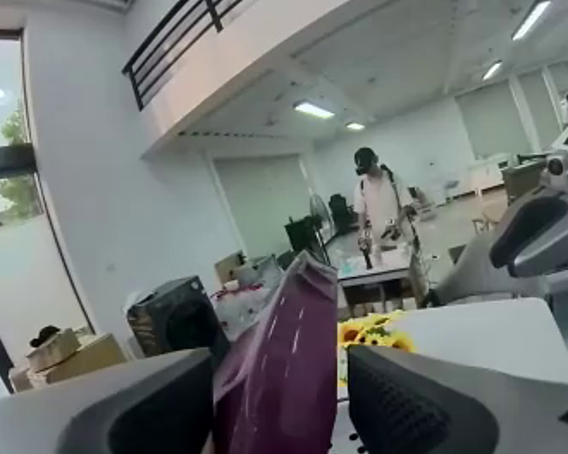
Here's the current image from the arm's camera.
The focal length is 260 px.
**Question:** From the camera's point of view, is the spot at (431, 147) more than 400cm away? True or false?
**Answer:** true

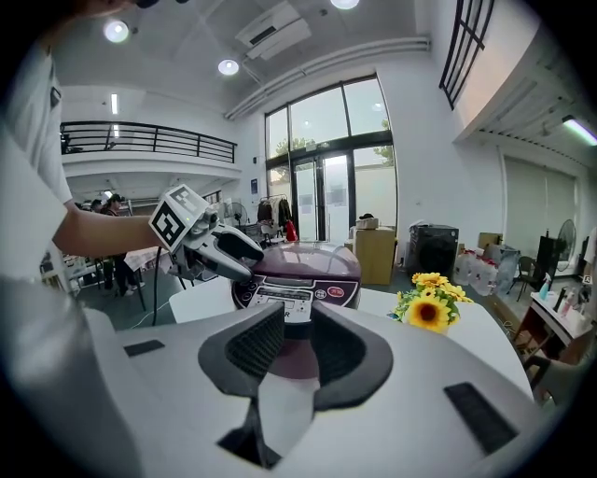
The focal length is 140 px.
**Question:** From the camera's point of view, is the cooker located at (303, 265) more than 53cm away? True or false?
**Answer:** false

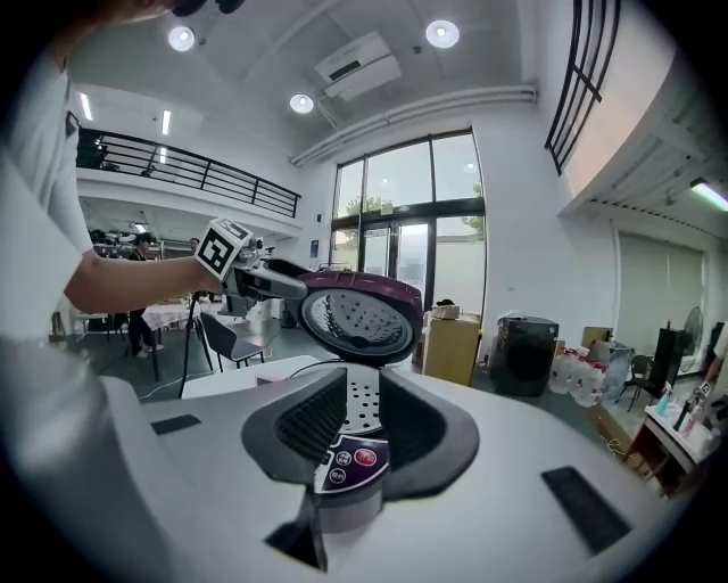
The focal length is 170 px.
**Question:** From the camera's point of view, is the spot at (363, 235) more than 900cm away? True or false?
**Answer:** false

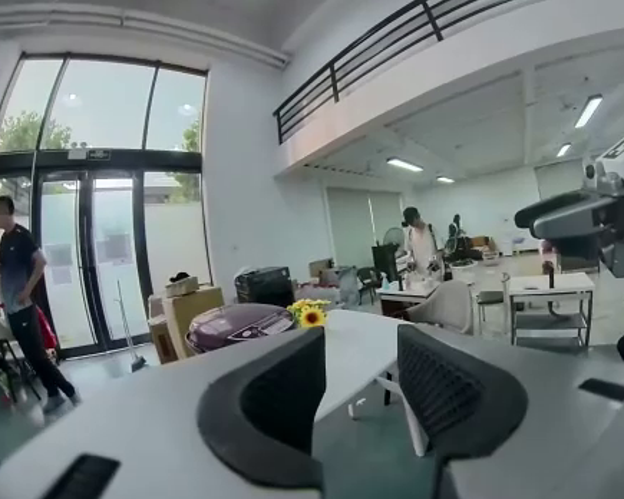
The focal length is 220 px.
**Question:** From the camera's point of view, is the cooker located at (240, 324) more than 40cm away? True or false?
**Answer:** true

